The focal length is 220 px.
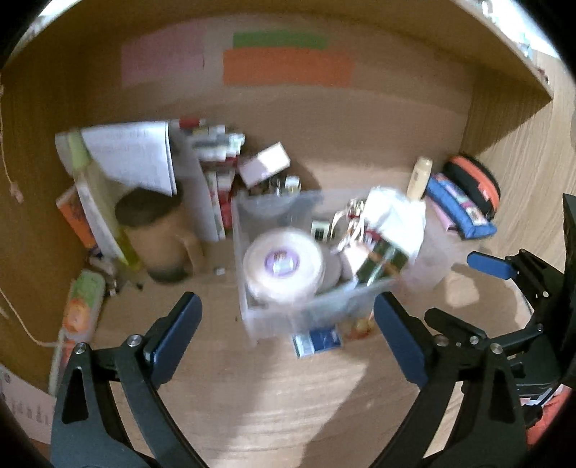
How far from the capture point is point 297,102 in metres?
0.309

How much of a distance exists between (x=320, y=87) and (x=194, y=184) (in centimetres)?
24.4

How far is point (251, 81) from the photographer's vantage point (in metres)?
0.276

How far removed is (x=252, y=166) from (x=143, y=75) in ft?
0.803

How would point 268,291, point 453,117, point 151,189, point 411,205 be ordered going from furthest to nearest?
point 453,117 → point 411,205 → point 151,189 → point 268,291

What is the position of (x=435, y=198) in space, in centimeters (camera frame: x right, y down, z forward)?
(29.9, -7.2, 37.7)

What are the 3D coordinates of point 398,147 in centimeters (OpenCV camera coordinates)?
(22.0, -17.3, 38.1)

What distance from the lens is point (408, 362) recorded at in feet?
0.221

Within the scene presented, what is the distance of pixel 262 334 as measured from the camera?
0.192 metres

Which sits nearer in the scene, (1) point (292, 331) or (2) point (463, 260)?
(1) point (292, 331)

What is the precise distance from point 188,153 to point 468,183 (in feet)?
1.552

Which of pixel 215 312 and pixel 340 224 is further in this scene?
pixel 340 224

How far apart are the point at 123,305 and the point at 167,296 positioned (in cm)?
7.1

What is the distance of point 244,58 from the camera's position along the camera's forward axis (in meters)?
0.248

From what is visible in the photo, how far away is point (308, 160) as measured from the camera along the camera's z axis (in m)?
0.380

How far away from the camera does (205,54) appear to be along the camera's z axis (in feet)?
0.760

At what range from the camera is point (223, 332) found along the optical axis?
21.7cm

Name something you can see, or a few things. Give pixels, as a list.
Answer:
- clear box (317, 310)
